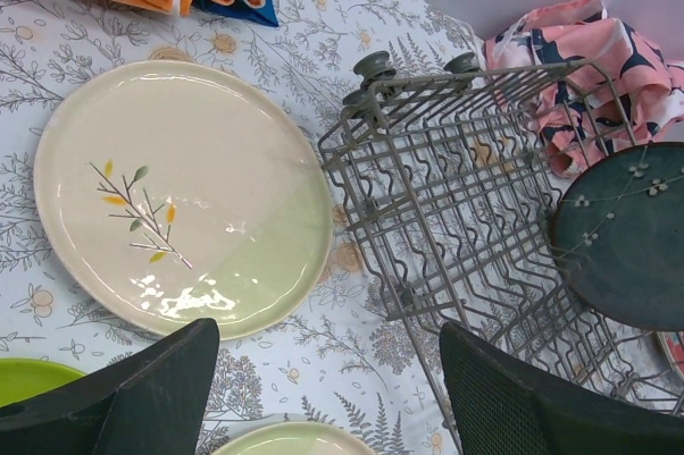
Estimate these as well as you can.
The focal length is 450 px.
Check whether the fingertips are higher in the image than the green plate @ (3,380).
yes

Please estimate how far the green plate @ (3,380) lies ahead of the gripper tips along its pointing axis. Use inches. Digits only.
1.0

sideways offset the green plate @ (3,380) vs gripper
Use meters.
left by 0.173

